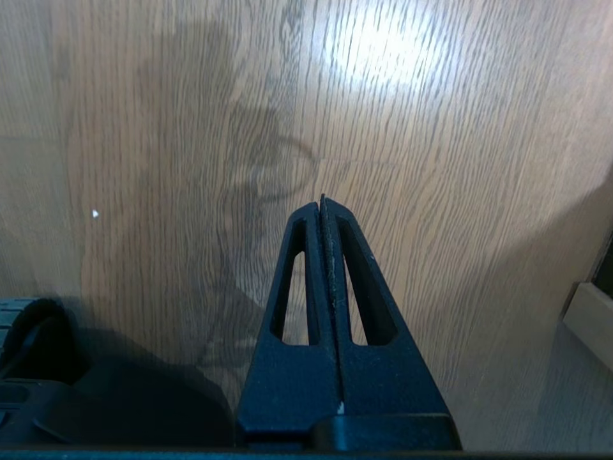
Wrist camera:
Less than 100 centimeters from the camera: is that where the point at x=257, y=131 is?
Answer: yes
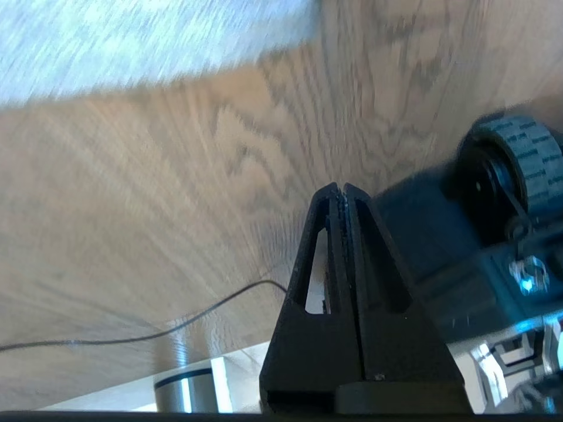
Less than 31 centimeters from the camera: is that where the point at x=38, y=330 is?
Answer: no
